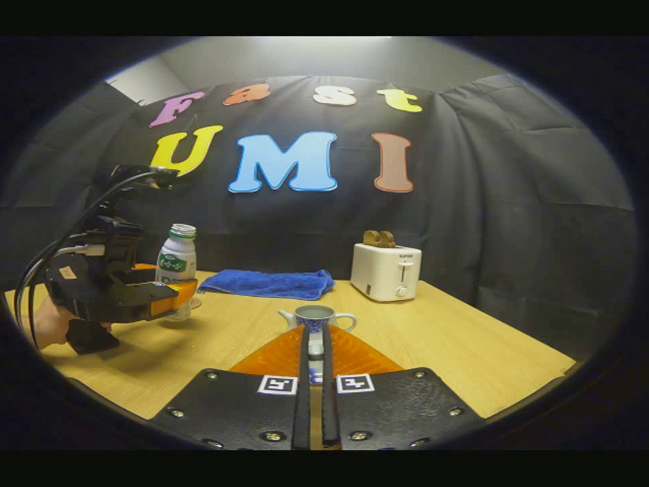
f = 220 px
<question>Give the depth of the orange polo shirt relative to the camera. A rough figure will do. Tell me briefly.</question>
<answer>I don't see an orange polo shirt.</answer>
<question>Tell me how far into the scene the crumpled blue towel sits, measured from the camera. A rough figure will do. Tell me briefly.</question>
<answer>Approximately 0.54 m.</answer>
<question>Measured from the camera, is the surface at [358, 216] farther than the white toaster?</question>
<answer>yep</answer>
